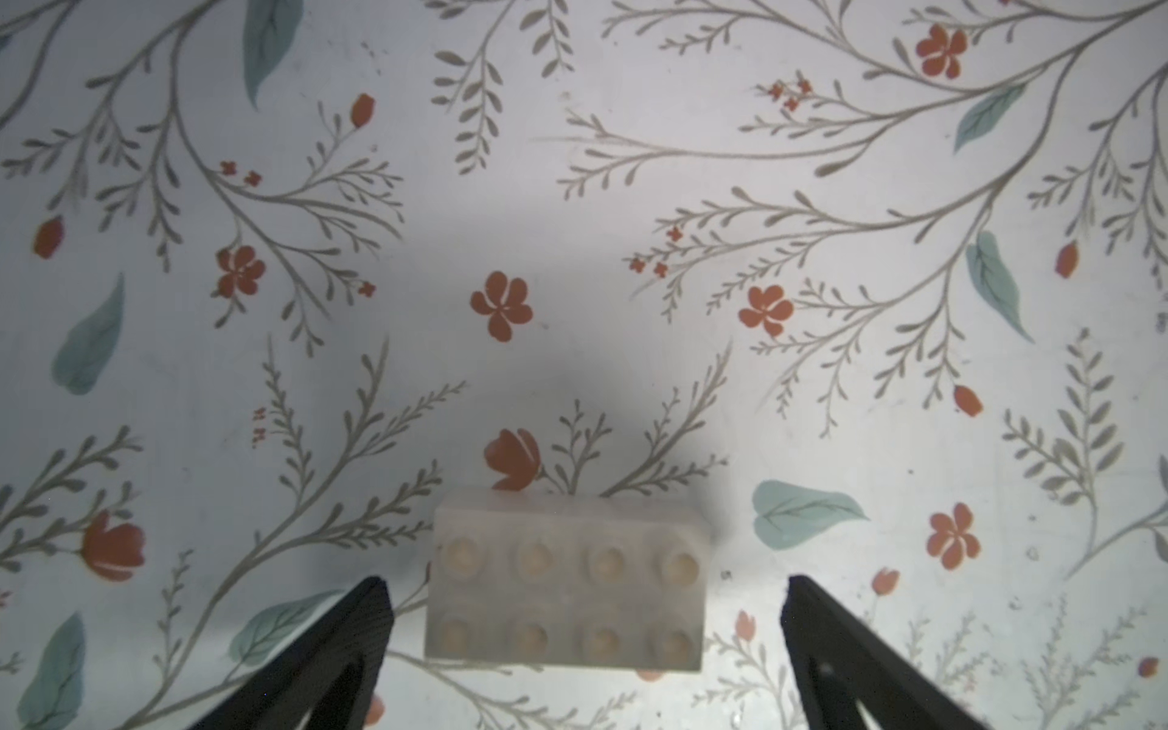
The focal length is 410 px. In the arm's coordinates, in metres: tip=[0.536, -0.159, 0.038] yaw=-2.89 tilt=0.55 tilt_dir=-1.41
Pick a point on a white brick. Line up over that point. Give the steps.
White brick: at (565, 581)
Spot straight below the gripper: (583, 596)
Error right in the image ≈ -0.004 m
Error up in the image ≈ 0.004 m
Image right, in the arm's axes = (cos(yaw), sin(yaw)) = (cos(-2.89), sin(-2.89)) = (-0.969, -0.249)
Image up, in the arm's axes = (-sin(yaw), cos(yaw)) = (0.249, -0.969)
Move = error right × image right + error up × image up = -0.004 × (-0.969, -0.249) + 0.004 × (0.249, -0.969) = (0.005, -0.003) m
New position = tip + move = (0.536, -0.159) + (0.005, -0.003) = (0.541, -0.162) m
Distance to move = √(0.005² + (-0.003)²) = 0.006 m
Lined up before moving (within 0.02 m)? 0.006 < 0.02, so yes
